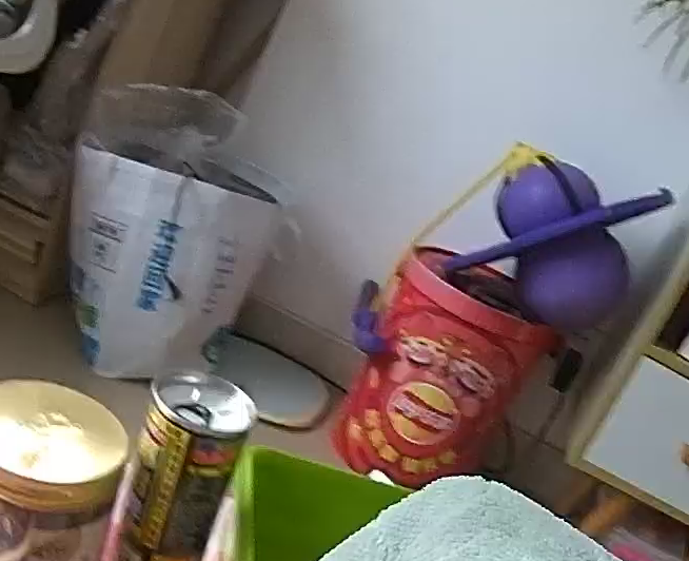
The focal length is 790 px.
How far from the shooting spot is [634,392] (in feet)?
3.441

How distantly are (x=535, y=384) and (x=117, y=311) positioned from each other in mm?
694

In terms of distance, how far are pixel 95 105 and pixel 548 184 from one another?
69.8cm

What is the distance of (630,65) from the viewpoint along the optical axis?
1.194 meters

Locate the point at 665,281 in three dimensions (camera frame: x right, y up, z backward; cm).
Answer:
(45.3, 0.9, -106.1)

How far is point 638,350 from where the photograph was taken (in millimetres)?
1043

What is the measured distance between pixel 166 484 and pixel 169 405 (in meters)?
0.038

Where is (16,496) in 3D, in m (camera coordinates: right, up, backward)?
(-0.143, -0.084, -0.307)

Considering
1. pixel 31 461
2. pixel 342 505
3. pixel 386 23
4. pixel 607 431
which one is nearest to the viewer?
pixel 31 461

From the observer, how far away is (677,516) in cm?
106.0

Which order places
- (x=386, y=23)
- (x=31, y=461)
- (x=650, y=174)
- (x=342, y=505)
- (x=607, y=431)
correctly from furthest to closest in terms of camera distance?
(x=386, y=23) → (x=650, y=174) → (x=607, y=431) → (x=342, y=505) → (x=31, y=461)

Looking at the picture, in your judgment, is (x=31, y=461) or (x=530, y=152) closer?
(x=31, y=461)

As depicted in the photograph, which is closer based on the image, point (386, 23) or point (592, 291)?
point (592, 291)

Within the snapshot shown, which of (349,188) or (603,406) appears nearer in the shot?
(603,406)

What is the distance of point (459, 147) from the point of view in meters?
1.323

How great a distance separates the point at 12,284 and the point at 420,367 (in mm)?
736

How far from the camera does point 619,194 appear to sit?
1233 mm

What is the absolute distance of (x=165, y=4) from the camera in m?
1.252

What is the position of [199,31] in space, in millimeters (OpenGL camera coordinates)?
(-279, 468, -1410)

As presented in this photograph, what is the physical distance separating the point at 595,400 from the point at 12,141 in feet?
3.566

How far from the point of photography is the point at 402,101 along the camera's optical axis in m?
1.348

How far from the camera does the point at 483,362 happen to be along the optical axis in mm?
1149

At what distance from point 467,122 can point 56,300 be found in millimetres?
779
